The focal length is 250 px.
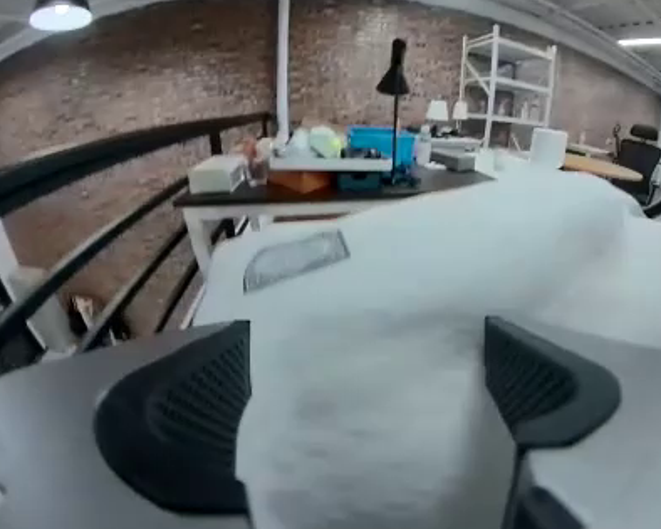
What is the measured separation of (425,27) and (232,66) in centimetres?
228.3

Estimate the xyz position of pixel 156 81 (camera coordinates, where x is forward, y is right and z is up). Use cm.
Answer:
(221.4, -212.4, 194.3)

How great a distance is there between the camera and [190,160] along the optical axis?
9.054 ft

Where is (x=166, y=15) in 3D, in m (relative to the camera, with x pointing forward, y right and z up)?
(1.794, -2.023, 2.588)

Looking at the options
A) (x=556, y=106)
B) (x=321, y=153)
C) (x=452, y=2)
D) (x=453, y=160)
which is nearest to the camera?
(x=321, y=153)

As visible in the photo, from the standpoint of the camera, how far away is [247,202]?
2.537 ft

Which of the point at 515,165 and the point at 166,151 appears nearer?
the point at 515,165

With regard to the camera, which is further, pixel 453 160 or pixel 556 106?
pixel 556 106

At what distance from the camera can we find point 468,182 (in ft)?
2.82

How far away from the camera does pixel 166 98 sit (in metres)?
2.33

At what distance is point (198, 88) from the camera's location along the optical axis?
2.30m

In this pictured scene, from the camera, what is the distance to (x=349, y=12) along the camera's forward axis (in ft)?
6.16

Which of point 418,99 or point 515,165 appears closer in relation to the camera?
point 515,165

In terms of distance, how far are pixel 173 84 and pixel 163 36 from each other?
0.60 meters

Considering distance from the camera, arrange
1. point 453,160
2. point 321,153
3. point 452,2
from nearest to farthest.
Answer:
1. point 321,153
2. point 453,160
3. point 452,2

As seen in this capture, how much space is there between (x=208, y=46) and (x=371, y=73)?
6.188ft

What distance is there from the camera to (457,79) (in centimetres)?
227.7

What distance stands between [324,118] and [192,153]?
1.65 metres

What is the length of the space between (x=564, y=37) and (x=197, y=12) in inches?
197.21

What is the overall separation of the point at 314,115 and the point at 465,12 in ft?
7.62

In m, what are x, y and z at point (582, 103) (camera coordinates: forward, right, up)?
(2.285, 4.027, 2.353)

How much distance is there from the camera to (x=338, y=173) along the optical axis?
78.3 centimetres

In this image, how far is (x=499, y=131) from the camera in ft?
8.48
